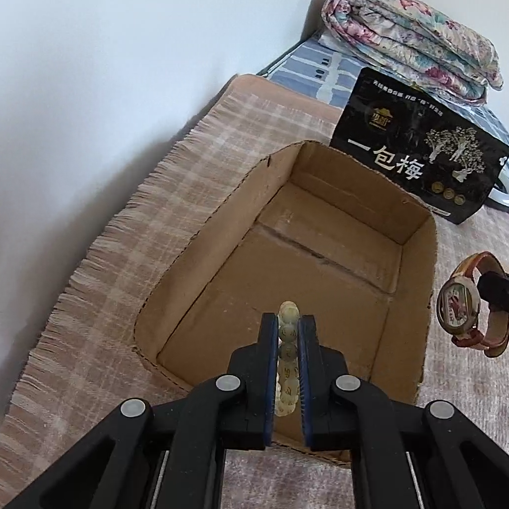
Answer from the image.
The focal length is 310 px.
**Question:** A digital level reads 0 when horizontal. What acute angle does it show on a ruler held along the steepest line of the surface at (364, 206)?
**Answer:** Approximately 80°.

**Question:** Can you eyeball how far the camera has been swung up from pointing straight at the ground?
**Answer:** Approximately 37°.

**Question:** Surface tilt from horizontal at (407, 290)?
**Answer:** Approximately 81°.

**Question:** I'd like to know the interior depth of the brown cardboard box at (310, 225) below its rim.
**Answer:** Approximately 0.055 m.

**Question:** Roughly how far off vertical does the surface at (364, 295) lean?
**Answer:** Approximately 87°.

